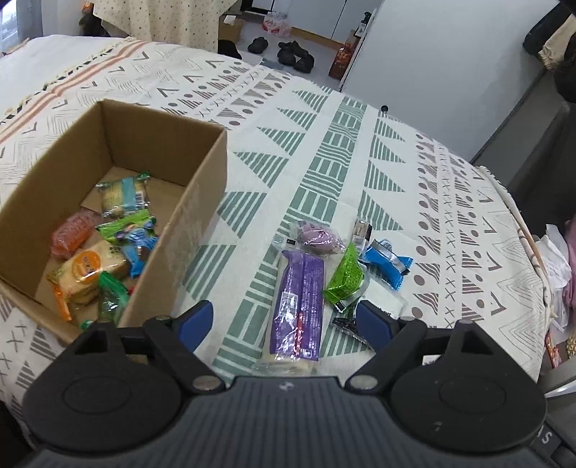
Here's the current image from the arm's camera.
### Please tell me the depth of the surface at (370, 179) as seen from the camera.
That's 14.9 inches.

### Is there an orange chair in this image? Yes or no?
no

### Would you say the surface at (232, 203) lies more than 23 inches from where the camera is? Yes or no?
no

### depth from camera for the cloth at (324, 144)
Roughly 15.8 inches from the viewpoint.

